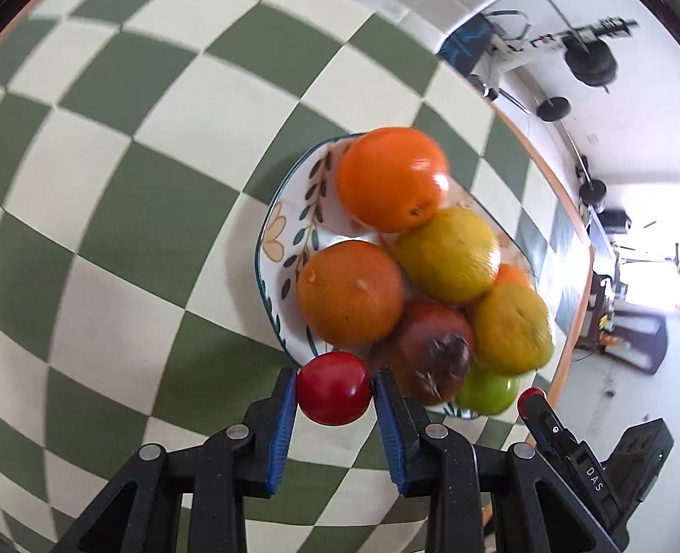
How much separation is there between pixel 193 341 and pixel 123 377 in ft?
0.175

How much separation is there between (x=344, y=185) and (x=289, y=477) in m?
0.204

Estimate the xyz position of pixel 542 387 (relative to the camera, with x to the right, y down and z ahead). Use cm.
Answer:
(29.7, 15.4, 33.5)

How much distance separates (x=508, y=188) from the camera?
26.3 cm

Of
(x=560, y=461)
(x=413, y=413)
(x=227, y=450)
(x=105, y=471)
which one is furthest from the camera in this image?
(x=560, y=461)

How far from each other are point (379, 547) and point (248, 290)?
0.325 metres

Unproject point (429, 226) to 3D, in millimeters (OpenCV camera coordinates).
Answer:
(53, -30, 169)

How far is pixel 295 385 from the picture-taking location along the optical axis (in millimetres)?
111

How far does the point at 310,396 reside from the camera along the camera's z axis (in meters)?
0.110

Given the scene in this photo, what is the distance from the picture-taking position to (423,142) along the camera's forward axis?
0.458 feet

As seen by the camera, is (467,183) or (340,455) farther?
(467,183)

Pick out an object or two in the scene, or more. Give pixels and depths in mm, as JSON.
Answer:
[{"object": "fruit plate", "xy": [284, 225], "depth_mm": 158}]

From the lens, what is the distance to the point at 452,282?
166 millimetres

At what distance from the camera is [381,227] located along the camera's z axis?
0.520 feet

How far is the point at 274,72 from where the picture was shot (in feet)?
0.529

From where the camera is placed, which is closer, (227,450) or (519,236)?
(227,450)

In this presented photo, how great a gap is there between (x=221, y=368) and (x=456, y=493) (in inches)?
5.86

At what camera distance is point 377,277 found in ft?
0.460
